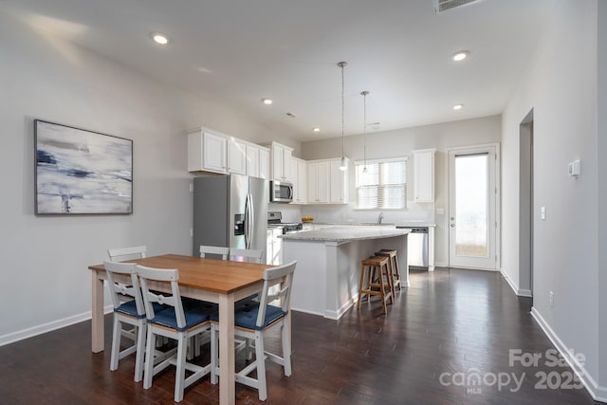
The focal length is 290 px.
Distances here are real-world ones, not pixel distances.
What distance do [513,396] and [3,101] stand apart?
4.60 m

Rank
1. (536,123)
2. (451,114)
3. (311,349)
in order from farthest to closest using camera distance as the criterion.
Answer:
(451,114)
(536,123)
(311,349)

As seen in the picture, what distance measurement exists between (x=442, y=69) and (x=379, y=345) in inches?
130

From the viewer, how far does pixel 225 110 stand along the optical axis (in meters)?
5.05

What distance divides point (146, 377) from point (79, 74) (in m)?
3.09

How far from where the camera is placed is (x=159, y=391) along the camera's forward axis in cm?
194

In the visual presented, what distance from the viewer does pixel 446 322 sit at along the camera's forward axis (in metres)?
3.10

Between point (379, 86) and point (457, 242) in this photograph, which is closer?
point (379, 86)

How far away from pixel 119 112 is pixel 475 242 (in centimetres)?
628

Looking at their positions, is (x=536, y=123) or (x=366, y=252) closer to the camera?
(x=536, y=123)

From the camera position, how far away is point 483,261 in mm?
5676

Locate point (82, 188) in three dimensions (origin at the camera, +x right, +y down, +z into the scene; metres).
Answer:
(-2.35, -0.15, 3.11)

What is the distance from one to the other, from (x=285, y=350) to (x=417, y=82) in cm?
378

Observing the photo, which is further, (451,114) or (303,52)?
(451,114)

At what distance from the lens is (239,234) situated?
4.27m

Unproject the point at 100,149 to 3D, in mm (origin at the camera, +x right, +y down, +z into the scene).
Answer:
(-2262, -591, 3264)

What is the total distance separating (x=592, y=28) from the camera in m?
1.89

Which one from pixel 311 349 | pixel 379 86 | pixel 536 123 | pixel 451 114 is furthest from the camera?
pixel 451 114

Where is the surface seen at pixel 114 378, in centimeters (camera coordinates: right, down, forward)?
(-134, 125, 208)

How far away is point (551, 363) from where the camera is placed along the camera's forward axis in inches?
88.6

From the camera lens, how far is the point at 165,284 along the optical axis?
6.54 feet

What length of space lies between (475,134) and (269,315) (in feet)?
18.3

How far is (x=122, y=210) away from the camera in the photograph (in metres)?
3.49
